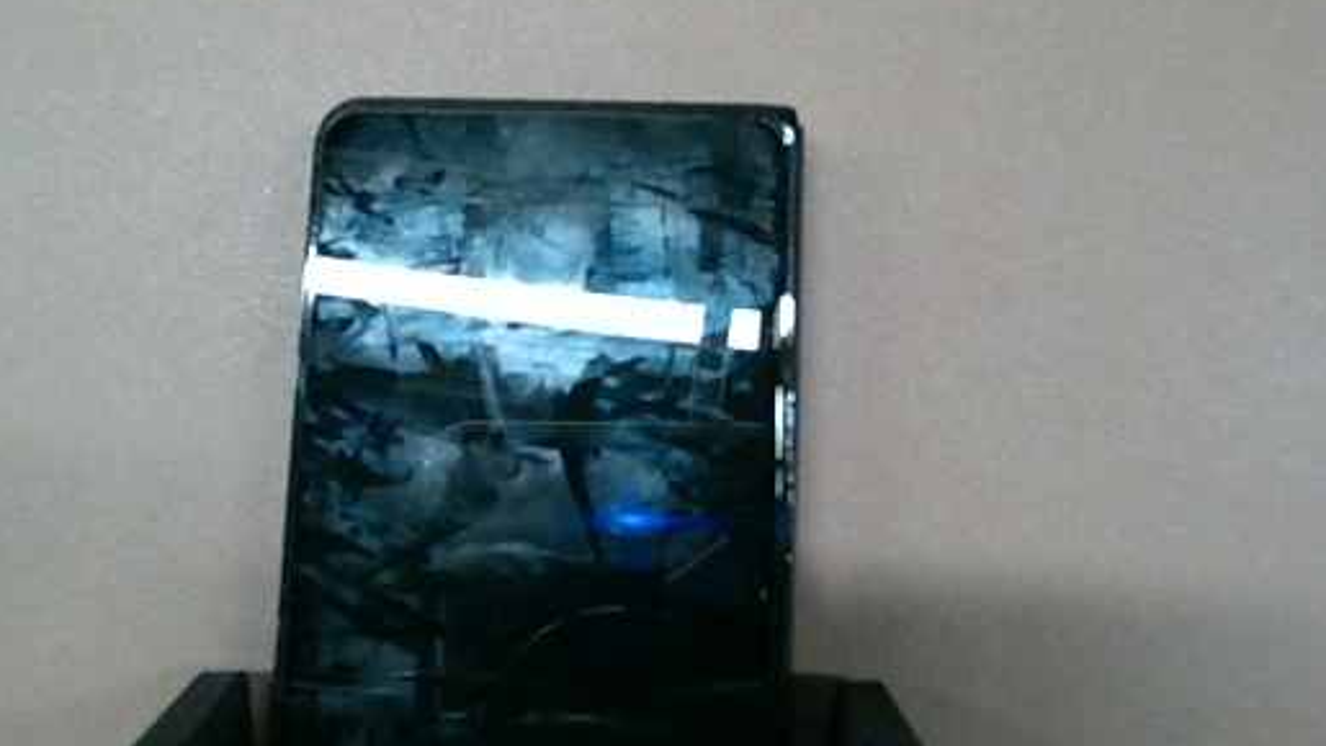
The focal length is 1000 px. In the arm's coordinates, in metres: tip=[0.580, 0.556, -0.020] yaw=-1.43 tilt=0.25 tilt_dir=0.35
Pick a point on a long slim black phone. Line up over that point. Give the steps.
Long slim black phone: pixel (526, 736)
Going straight down, the gripper lands at: (551, 703)
Error right in the image ≈ 0.000 m
Error up in the image ≈ 0.002 m
Image right, in the arm's axes = (cos(yaw), sin(yaw)) = (cos(-1.43), sin(-1.43)) = (0.140, -0.990)
Image up, in the arm's axes = (-sin(yaw), cos(yaw)) = (0.990, 0.140)
Move = error right × image right + error up × image up = 0.000 × (0.140, -0.990) + 0.002 × (0.990, 0.140) = (0.002, 0.000) m
Goal = tip + move = (0.580, 0.556) + (0.002, 0.000) = (0.582, 0.556) m
Length of the move = √(0.002² + 0.000²) = 0.002 m
Lined up to begin with (within 0.02 m)? 0.002 < 0.02, so yes
